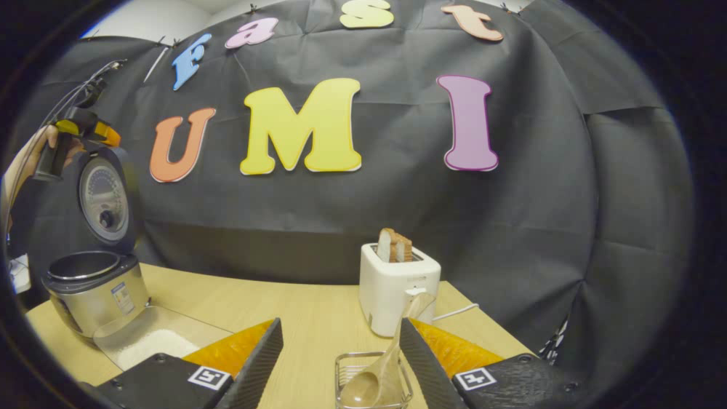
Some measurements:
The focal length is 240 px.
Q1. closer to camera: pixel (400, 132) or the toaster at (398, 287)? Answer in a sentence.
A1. The toaster at (398, 287) is nearer the lens.

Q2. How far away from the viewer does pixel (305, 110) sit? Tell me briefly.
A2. Roughly 59.4 centimetres from the viewpoint.

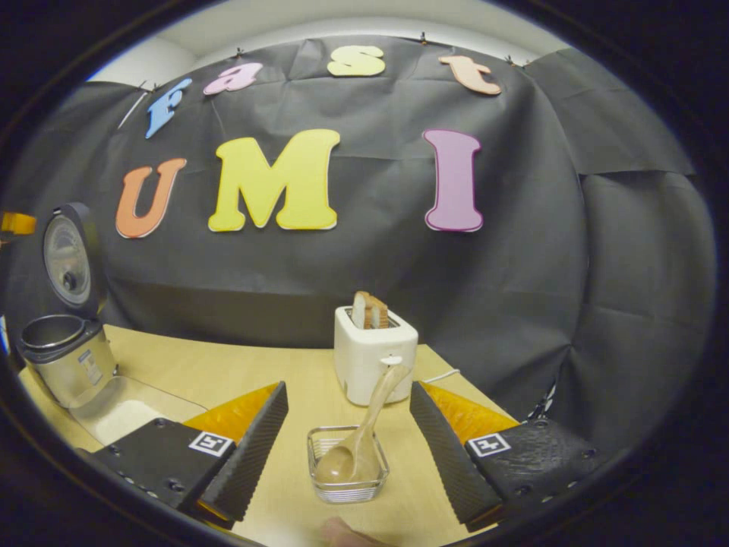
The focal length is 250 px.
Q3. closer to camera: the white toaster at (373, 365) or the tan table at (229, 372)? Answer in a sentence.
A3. The white toaster is nearer the lens.

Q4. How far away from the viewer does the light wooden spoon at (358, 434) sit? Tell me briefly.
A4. Roughly 18.7 centimetres from the viewpoint.

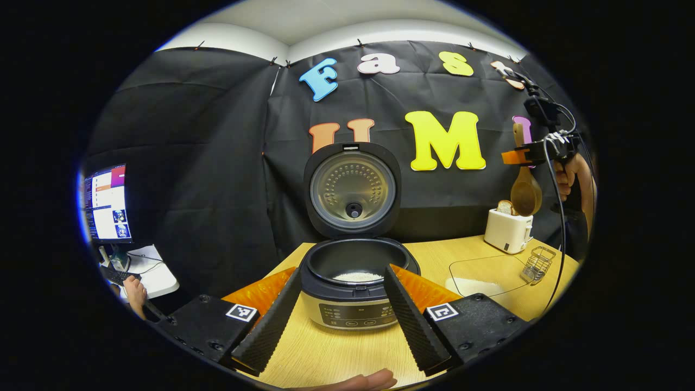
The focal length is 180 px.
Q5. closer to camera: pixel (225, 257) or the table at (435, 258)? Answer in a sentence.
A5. The table at (435, 258) is nearer the lens.

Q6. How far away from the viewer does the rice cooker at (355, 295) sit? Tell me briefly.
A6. Roughly 19.1 centimetres from the viewpoint.

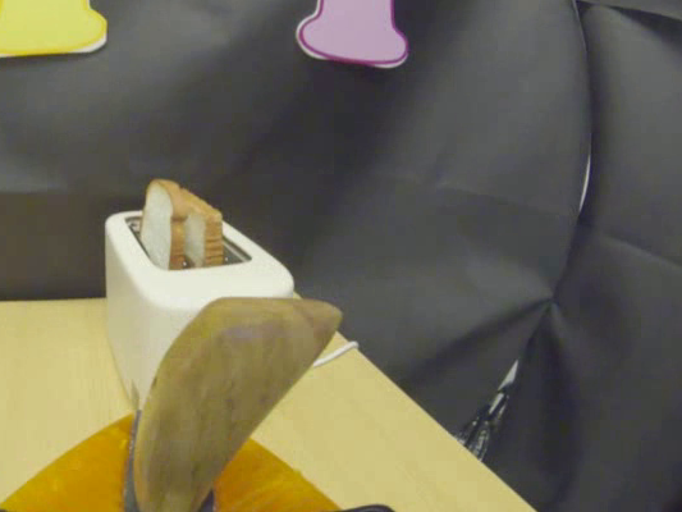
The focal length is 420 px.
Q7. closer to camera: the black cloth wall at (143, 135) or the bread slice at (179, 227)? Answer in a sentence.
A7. The bread slice is nearer the lens.

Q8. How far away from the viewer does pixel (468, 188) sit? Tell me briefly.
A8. Roughly 58.1 centimetres from the viewpoint.

